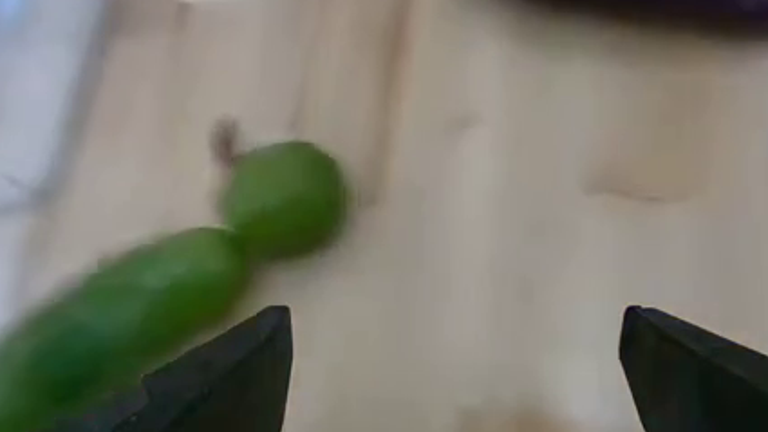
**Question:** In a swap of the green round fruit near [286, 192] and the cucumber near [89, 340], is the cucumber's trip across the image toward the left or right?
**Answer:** right

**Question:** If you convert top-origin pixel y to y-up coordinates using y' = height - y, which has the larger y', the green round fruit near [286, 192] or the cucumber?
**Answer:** the green round fruit

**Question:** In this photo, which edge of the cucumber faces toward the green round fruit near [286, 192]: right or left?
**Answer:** right

